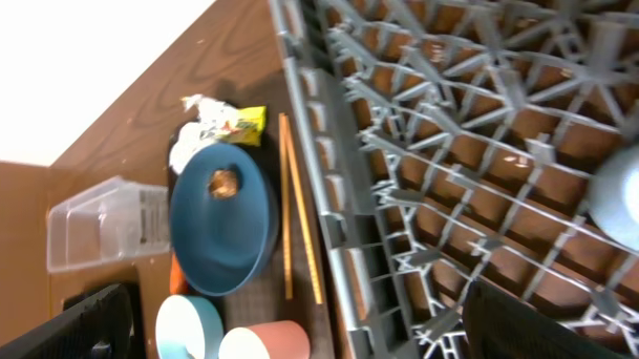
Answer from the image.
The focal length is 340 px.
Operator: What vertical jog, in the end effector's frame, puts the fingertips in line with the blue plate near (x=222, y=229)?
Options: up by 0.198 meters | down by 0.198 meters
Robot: down by 0.198 meters
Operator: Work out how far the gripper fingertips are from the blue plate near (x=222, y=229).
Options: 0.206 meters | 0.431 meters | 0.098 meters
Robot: 0.431 meters
